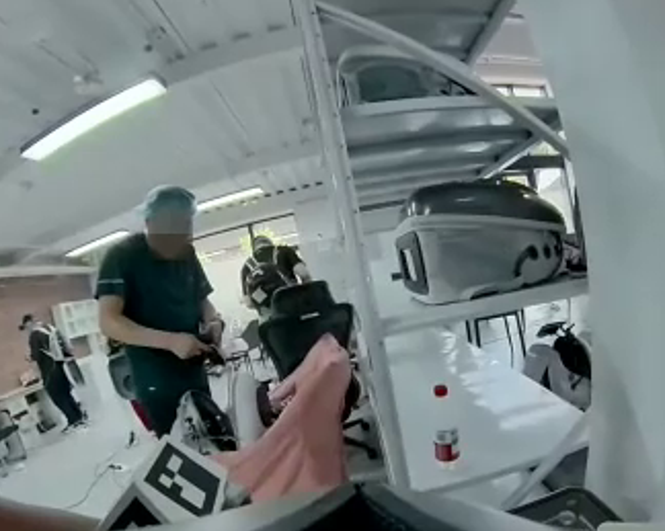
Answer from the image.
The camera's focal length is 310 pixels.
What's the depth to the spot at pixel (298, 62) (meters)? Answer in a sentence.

Along the camera's viewing axis, the spot at pixel (298, 62) is 2.455 m out.

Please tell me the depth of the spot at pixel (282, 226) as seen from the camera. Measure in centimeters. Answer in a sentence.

Along the camera's viewing axis, the spot at pixel (282, 226) is 510.7 cm out.

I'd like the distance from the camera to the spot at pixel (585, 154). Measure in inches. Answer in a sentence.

The spot at pixel (585, 154) appears at a camera distance of 18.3 in.

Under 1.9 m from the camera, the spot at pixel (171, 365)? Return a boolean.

true

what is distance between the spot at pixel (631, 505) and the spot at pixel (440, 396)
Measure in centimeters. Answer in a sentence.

In the real scene, the spot at pixel (631, 505) and the spot at pixel (440, 396) are separated by 47.3 cm, point to point.

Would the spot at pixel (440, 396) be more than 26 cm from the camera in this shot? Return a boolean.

true

